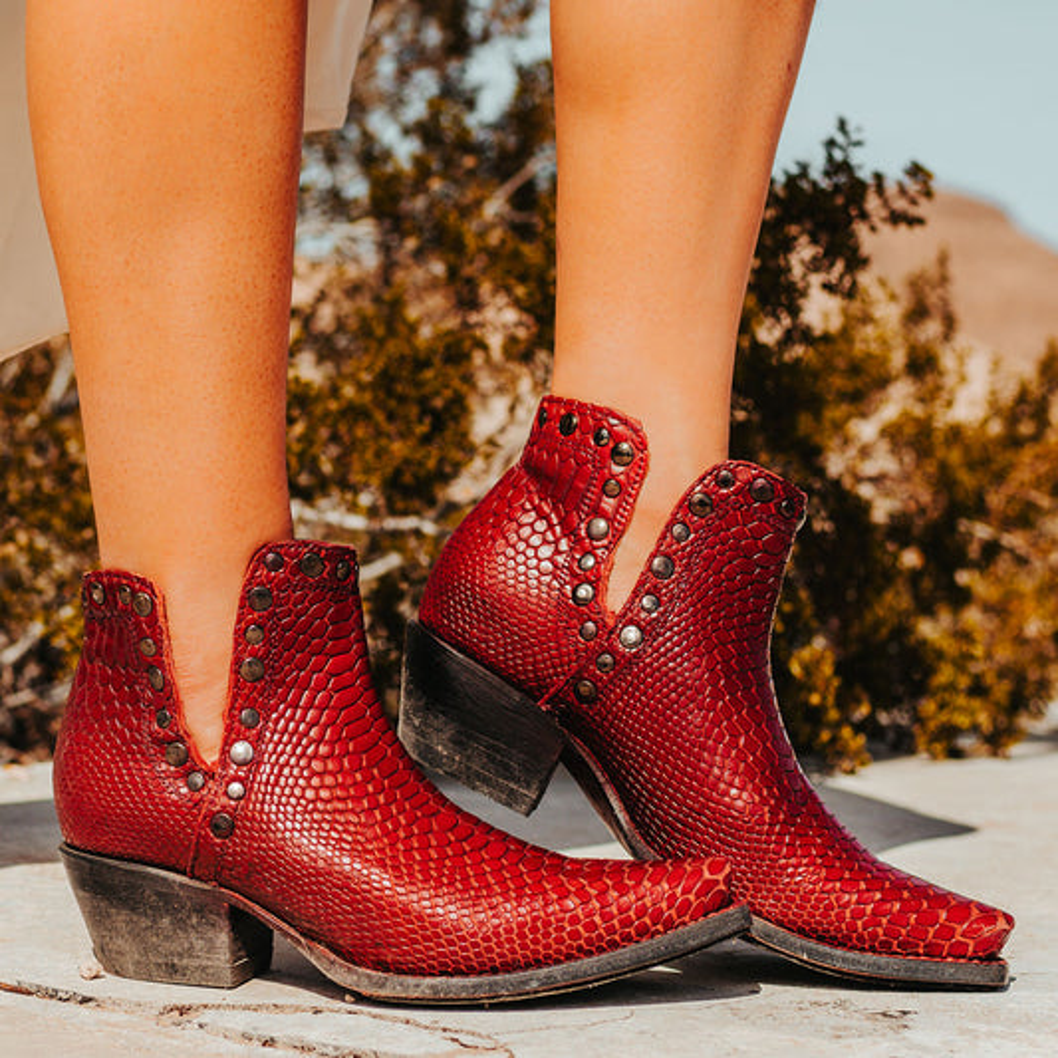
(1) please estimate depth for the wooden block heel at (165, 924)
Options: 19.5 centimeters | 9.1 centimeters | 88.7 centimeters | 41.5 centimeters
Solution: 88.7 centimeters
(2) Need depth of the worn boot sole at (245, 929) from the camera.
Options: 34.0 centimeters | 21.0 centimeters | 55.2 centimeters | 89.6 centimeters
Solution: 89.6 centimeters
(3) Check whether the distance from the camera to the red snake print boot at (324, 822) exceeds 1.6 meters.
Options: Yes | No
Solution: No
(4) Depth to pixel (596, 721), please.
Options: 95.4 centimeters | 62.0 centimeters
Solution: 95.4 centimeters
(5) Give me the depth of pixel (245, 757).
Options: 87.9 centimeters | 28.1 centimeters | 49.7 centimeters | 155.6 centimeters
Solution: 87.9 centimeters
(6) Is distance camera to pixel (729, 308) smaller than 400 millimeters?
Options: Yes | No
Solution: No
